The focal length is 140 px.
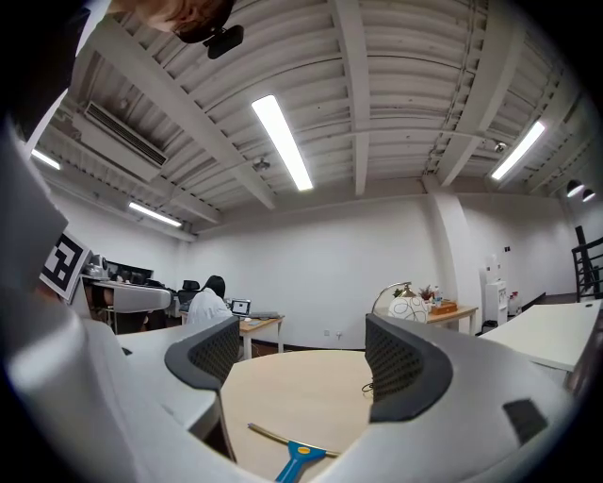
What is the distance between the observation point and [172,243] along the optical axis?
3.558 meters

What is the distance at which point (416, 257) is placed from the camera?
6.669ft

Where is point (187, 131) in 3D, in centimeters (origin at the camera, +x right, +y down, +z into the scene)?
(-128.6, -124.9, 108.5)

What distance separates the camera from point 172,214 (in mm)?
3233

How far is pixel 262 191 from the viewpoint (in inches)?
96.70

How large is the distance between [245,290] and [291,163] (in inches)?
101.88

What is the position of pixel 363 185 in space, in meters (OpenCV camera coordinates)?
(1.020, -0.965, 2.186)

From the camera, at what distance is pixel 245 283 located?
286.1cm

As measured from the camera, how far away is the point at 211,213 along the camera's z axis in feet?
10.396

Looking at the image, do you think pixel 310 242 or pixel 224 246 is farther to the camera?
pixel 224 246

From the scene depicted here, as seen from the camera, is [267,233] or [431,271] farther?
[267,233]

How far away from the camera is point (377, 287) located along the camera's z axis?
84.01 inches

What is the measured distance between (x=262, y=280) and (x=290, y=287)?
0.622m

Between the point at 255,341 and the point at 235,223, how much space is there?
106.48 inches

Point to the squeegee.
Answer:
[300,454]

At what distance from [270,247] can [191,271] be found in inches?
107.91

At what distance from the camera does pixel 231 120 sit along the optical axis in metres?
1.313

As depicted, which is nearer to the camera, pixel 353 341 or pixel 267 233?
pixel 353 341
